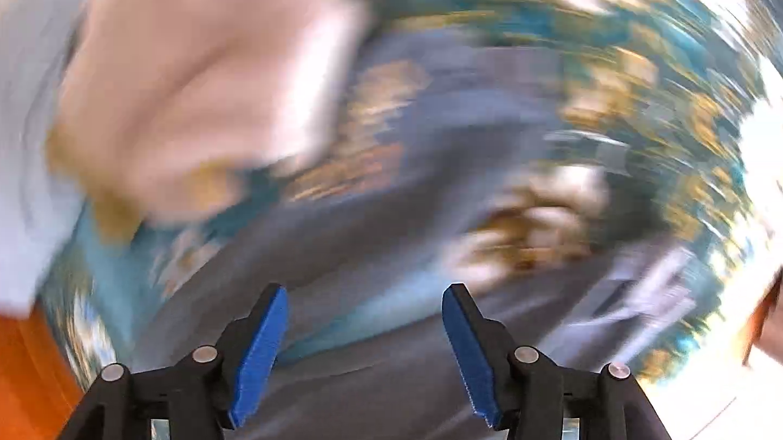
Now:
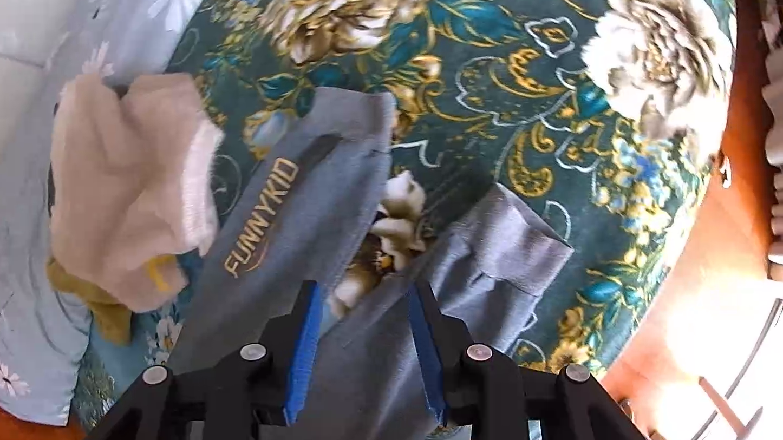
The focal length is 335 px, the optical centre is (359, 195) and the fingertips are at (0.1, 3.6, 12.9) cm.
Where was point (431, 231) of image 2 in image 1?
[600, 240]
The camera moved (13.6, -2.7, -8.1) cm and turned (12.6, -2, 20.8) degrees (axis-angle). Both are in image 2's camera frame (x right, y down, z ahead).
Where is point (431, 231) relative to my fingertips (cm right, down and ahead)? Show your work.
Same point in image 1: (600, 240)
Lens distortion: too large to triangulate
Estimated depth ≈ 30.2 cm
Right of the camera ≈ 6.7 cm
Down from the camera ≈ 3.3 cm
From the fingertips = (right, down, depth) - fingertips = (6.7, 3.3, 30.2) - (0.1, 3.6, 12.9) = (6.6, -0.3, 17.3) cm
Between the fingers? no
